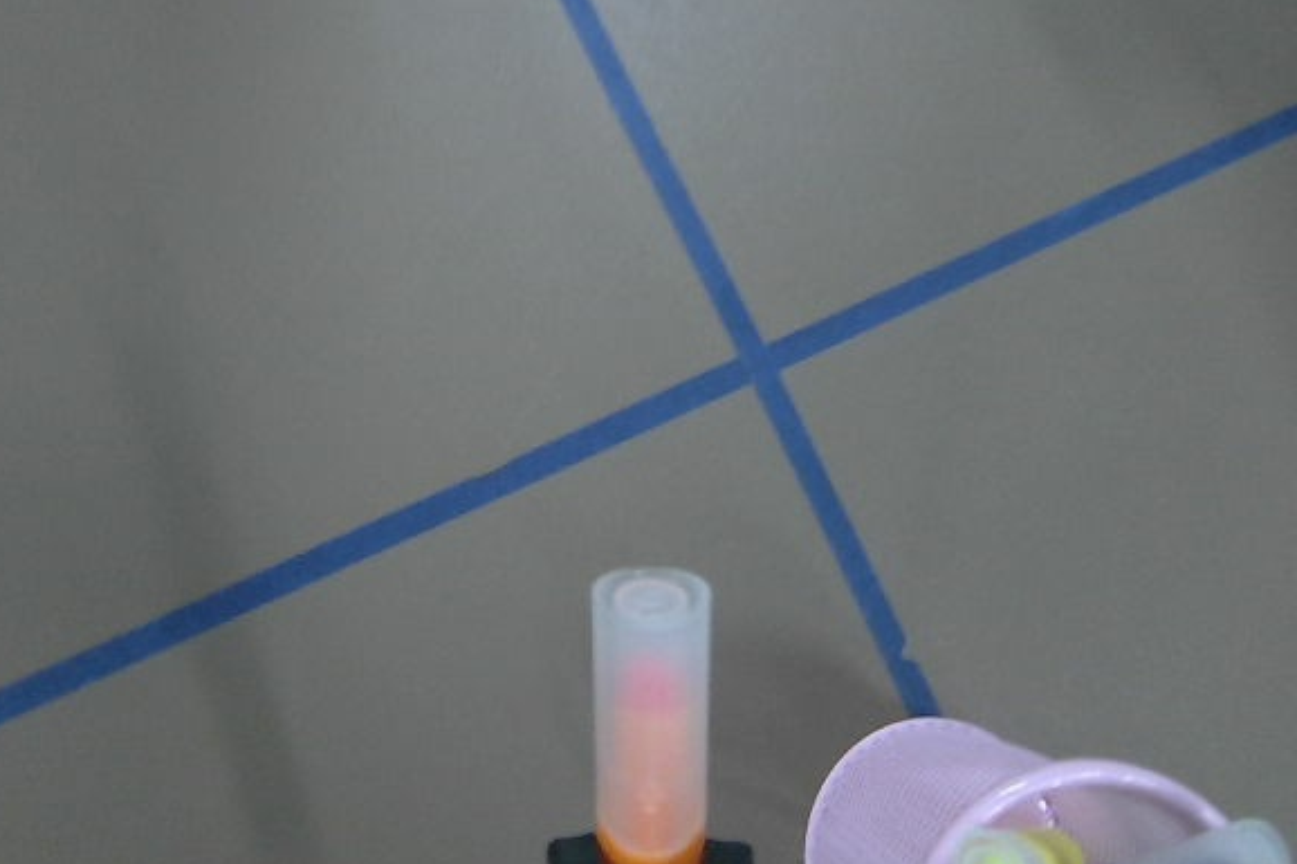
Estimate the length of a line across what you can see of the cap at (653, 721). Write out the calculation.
Physical span ≈ 1.7 cm
Edge pixels: (595, 721), (707, 721)
Span in the image = 707 - 595 = 112 px
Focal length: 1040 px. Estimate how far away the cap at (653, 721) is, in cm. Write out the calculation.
Distance from the camera = focal length * physical span / span in the image = 1040 * 1.7 / 112 = 15.8 cm
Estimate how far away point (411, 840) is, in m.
0.318
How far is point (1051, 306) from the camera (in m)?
0.363
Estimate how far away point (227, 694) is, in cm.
32.3
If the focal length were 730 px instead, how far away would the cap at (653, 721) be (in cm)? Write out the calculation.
Distance from the camera = focal length * physical span / span in the image = 730 * 1.7 / 112 = 11.1 cm
